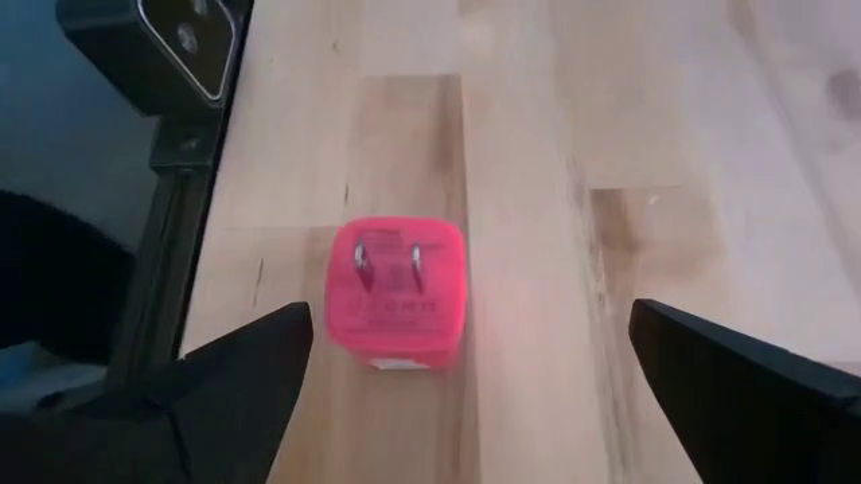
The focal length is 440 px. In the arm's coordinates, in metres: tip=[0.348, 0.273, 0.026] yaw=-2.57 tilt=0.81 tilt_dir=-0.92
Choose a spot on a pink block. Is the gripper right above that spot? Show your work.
Pink block: at (397, 292)
Spot straight below the gripper: (480, 344)
Offset right in the picture: about -0.020 m
Offset up in the picture: about 0.004 m
Picture right, in the arm's axes = (cos(yaw), sin(yaw)) = (cos(-2.57), sin(-2.57)) = (-0.841, -0.541)
Picture up, in the arm's axes = (-sin(yaw), cos(yaw)) = (0.541, -0.841)
Move = offset right * picture right + offset up * picture up = -0.020 * (-0.841, -0.541) + 0.004 * (0.541, -0.841) = (0.019, 0.007) m
Goal = tip + move = (0.348, 0.273) + (0.019, 0.007) = (0.367, 0.280) m
Length of the move = sqrt(0.019^2 + 0.007^2) = 0.02025 m
Lined up (within 0.02 m)? 0.02025 >= 0.02, so no
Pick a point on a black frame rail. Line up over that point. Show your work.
Black frame rail: at (170, 269)
Spot straight below the gripper: (480, 344)
Offset right in the picture: about -0.106 m
Offset up in the picture: about 0.025 m
Picture right, in the arm's axes = (cos(yaw), sin(yaw)) = (cos(-2.57), sin(-2.57)) = (-0.841, -0.541)
Picture up, in the arm's axes = (-sin(yaw), cos(yaw)) = (0.541, -0.841)
Move = offset right * picture right + offset up * picture up = -0.106 * (-0.841, -0.541) + 0.025 * (0.541, -0.841) = (0.103, 0.036) m
Goal = tip + move = (0.348, 0.273) + (0.103, 0.036) = (0.451, 0.309) m
Length of the move = sqrt(0.103^2 + 0.036^2) = 0.109 m
Already lined up (within 0.02 m)? 0.109 >= 0.02, so no
